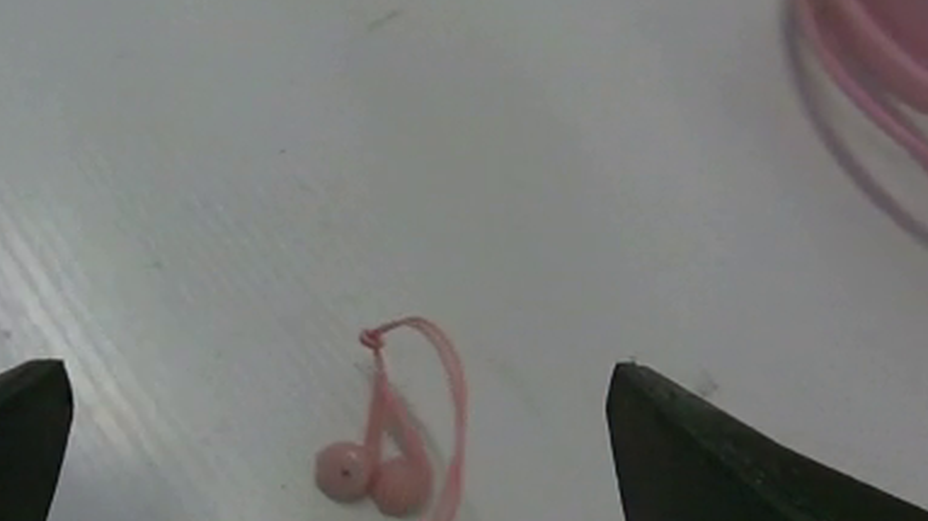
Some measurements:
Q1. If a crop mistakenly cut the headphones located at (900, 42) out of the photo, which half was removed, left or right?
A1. right

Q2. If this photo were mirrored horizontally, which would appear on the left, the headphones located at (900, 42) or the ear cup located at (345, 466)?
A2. the headphones

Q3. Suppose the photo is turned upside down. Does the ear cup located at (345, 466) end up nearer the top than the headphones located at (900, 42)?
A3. yes

